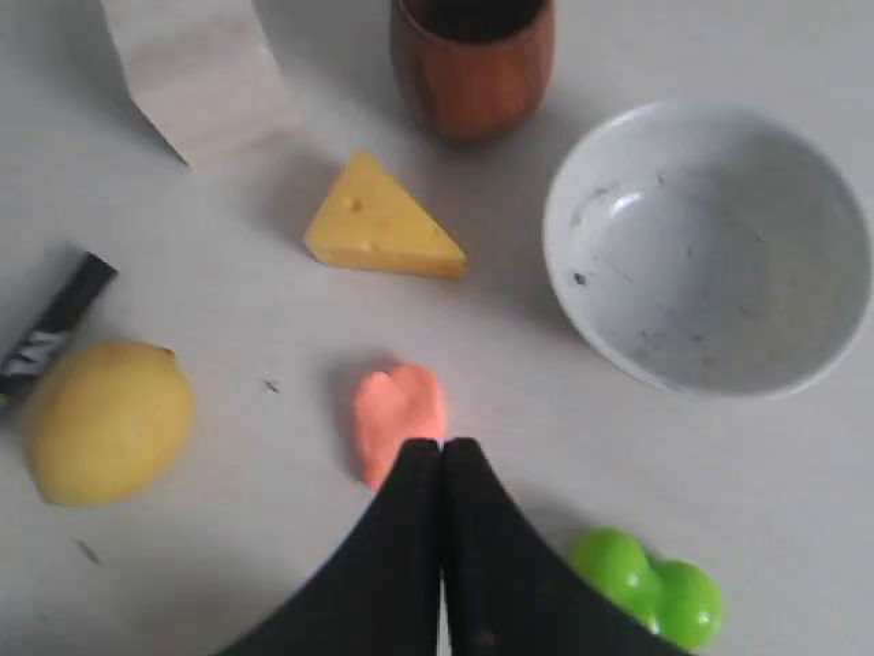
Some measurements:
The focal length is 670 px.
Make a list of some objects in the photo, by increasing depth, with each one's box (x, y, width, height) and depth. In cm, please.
yellow lemon: [26, 342, 168, 164], 26.1 cm
green toy: [571, 528, 151, 121], 26.2 cm
brown cup: [392, 0, 162, 141], 27.8 cm
wooden block: [102, 0, 193, 167], 29.3 cm
yellow cheese wedge: [305, 150, 162, 127], 30.4 cm
black marker: [0, 253, 117, 164], 31.3 cm
white bowl: [544, 101, 327, 295], 32.1 cm

